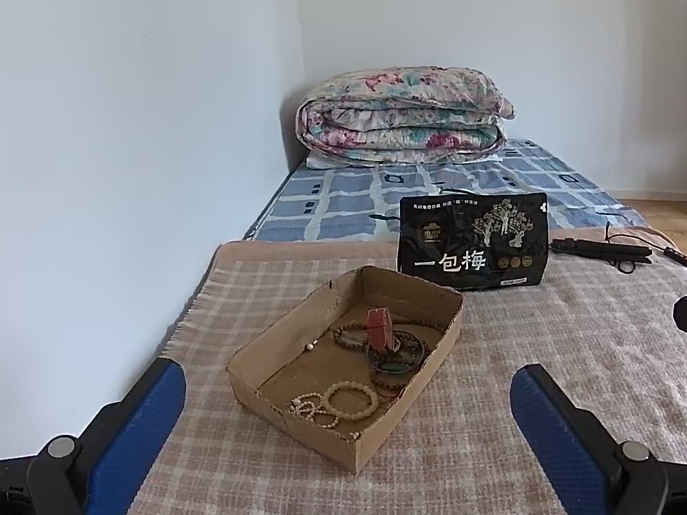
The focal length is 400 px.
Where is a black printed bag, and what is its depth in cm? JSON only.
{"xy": [465, 242], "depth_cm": 57.5}
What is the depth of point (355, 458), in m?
0.315
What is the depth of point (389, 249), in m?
0.738
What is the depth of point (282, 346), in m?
0.463
